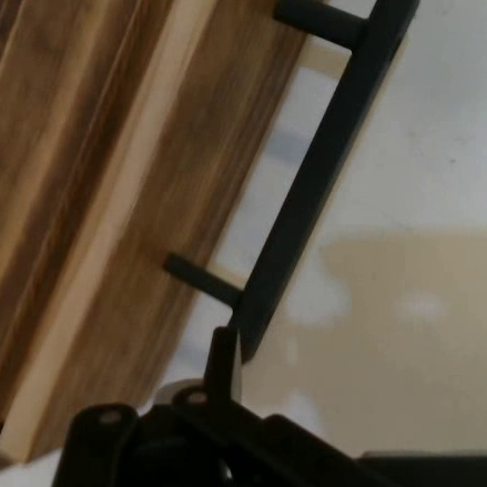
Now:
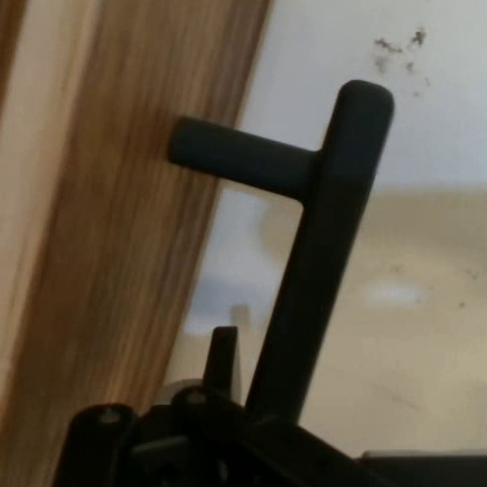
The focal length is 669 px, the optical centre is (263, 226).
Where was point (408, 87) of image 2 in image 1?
[440, 7]
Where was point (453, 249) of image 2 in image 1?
[452, 121]
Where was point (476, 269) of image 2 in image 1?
[466, 136]
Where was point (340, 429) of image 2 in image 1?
[355, 240]
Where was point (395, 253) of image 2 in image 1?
[412, 121]
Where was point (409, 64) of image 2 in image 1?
out of view
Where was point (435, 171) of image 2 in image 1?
[449, 66]
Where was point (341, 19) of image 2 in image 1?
out of view
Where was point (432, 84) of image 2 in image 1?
[455, 6]
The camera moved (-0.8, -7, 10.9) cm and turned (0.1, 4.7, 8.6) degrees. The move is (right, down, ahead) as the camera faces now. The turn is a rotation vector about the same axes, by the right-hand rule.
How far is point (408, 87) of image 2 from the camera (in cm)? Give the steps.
In image 1: (440, 7)
Lens distortion: small
Without the rotation = (440, 7) rotated by (-0.1, -4.7, -8.6) degrees = (349, -8)
Shift in y = -8 - 87 = -95 px
Pixels from centre = -8 - 226 = -234 px
Depth = (focal length * move down - pixels from centre * move ahead) / shift = (669 * (-7) - (-234) * 10.9) / (-95) = (-4683 - (-2550.6)) / (-95) = -2132.4 / (-95) = 22.4 cm
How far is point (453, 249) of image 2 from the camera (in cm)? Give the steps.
In image 1: (452, 121)
Lens distortion: small
Without the rotation = (452, 121) rotated by (-0.1, -4.7, -8.6) degrees = (377, 102)
Shift in y = 102 - 249 = -147 px
Pixels from centre = 102 - 226 = -124 px
Depth = (focal length * move down - pixels from centre * move ahead) / shift = (669 * (-7) - (-124) * 10.9) / (-147) = (-4683 - (-1351.6)) / (-147) = -3331.4 / (-147) = 22.7 cm
